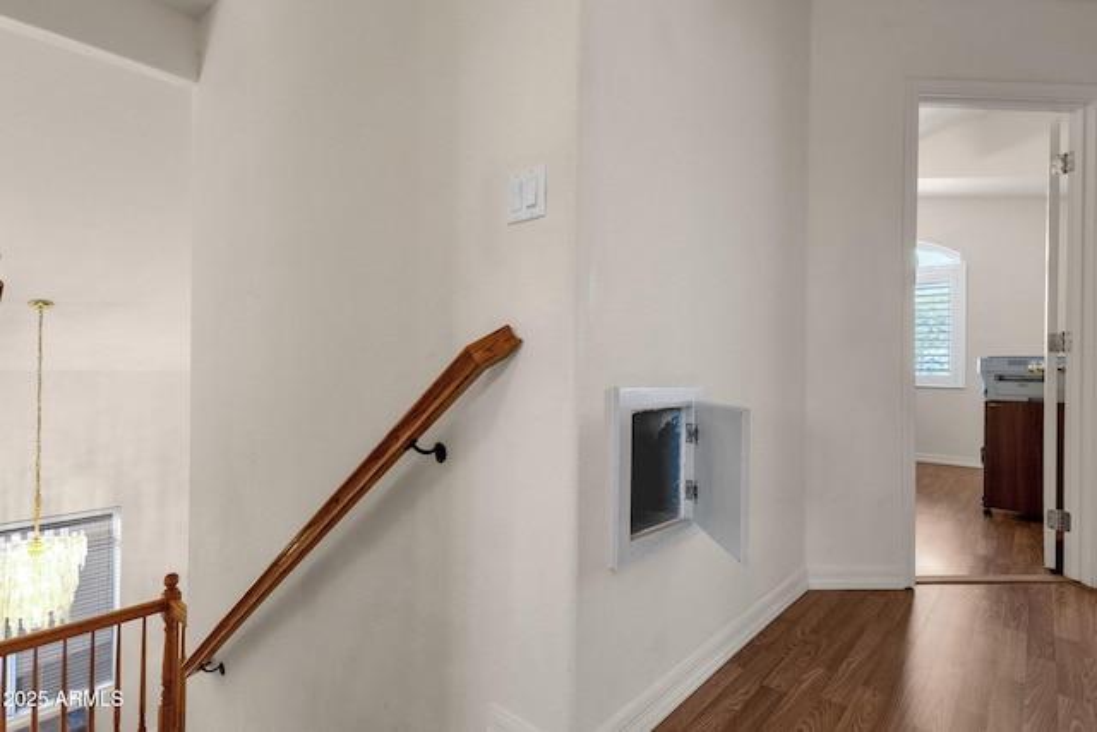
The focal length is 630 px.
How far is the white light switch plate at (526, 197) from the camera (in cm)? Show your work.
Endpoints: (527, 168), (527, 221)
True span ≈ 12.0 cm
Apparent span = 221 - 168 = 53 px
Distance = focal length · true span / apparent span = 630 · 12.0 / 53 = 142.6 cm
